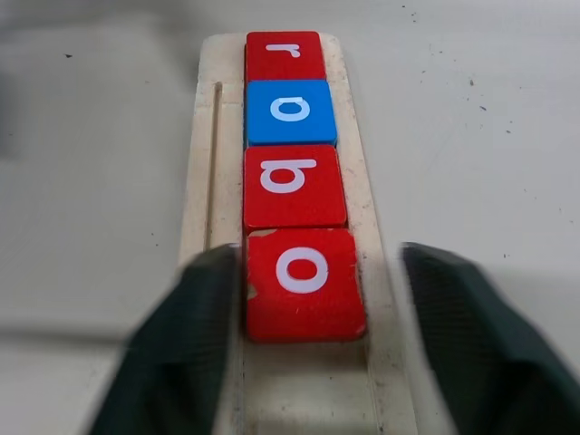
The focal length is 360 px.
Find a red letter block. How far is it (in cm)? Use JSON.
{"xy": [303, 290], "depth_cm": 9.2}
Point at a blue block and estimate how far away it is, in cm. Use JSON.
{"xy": [288, 112], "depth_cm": 12.7}
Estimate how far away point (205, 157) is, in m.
0.123
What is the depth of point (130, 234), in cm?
11.2
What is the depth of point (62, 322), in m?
0.097
